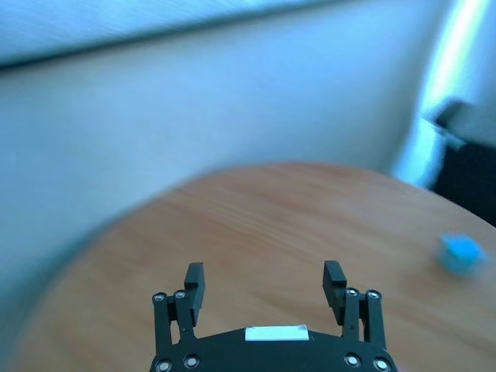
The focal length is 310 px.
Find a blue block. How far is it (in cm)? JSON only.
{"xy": [461, 253], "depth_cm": 33.6}
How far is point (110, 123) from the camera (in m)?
0.421
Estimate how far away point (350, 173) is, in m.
0.524
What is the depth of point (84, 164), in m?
0.421
